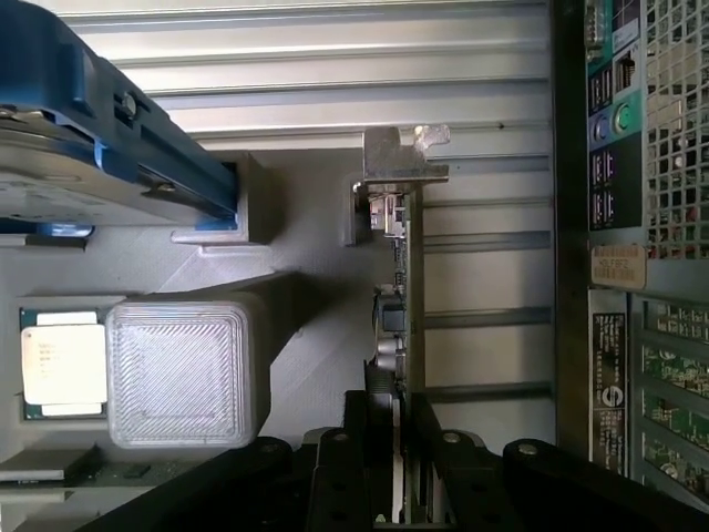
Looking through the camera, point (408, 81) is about 22.2 cm away.
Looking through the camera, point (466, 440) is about 10.9 cm away.
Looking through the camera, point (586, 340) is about 20.8 cm away.
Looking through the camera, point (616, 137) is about 18.3 cm away.
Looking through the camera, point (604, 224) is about 19.4 cm away.
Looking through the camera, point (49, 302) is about 20.9 cm away.
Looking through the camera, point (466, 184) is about 22.4 cm away.
